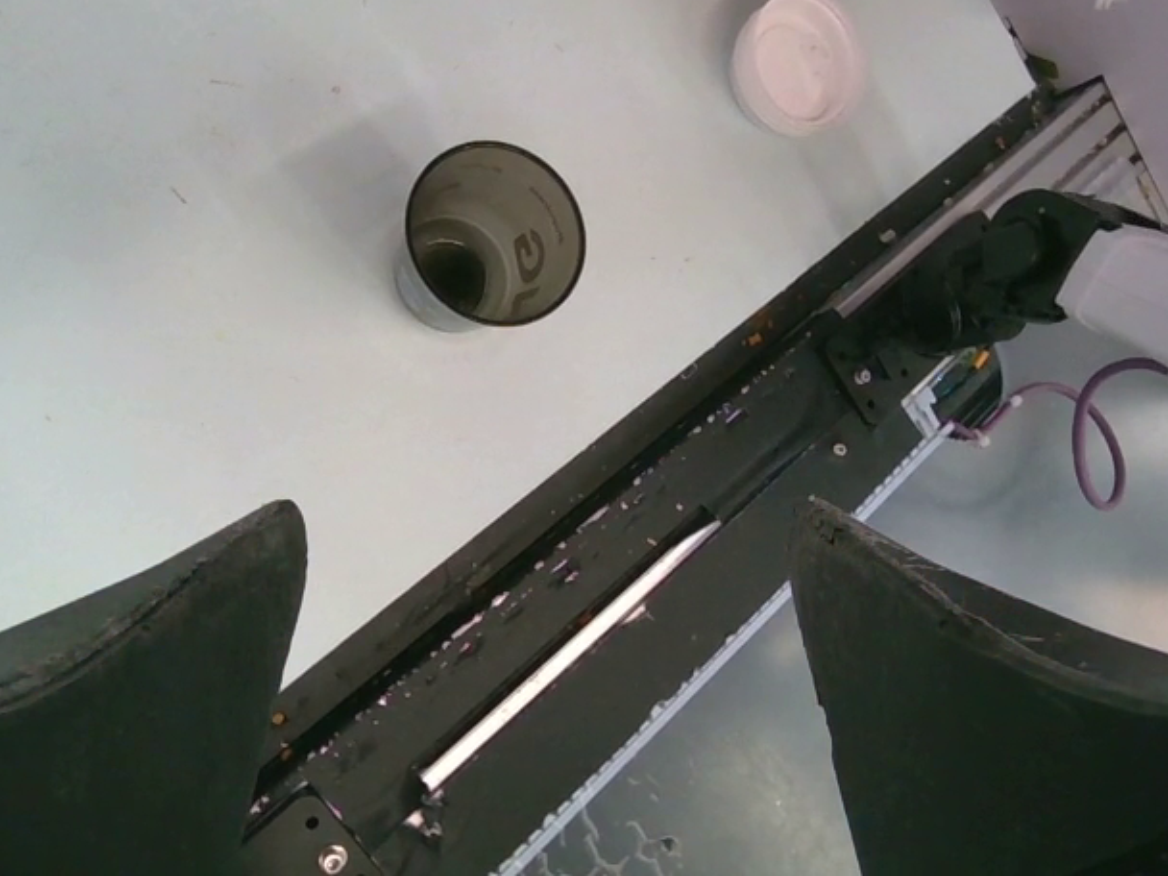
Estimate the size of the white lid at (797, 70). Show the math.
True size ≈ 8.9 cm
Endpoints: (764, 4), (825, 124)
Apparent size = sqrt((825 - 764)^2 + (124 - 4)^2) = 135 px
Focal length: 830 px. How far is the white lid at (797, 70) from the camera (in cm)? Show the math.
Distance from the camera = focal length * true size / apparent size = 830 * 8.9 / 135 = 54.7 cm
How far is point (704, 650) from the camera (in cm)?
51.2
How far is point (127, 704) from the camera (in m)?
0.087
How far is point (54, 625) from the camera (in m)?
0.090
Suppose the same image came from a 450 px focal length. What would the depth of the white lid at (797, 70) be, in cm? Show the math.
Distance from the camera = focal length * true size / apparent size = 450 * 8.9 / 135 = 29.7 cm
